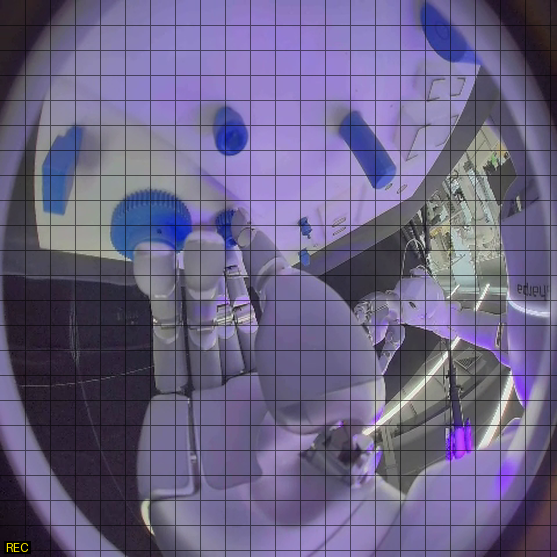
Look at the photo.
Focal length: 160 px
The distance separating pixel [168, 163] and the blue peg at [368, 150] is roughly 107mm.
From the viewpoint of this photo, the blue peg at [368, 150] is 62mm away.
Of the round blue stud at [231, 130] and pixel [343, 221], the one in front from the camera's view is the round blue stud at [231, 130].
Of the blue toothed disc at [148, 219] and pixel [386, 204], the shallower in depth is the blue toothed disc at [148, 219].
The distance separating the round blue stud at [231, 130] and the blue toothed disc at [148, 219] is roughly 70mm.
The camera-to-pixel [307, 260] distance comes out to 291mm.
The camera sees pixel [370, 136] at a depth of 61mm.
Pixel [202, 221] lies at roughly 119mm from the camera.
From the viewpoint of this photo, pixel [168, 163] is 65mm away.
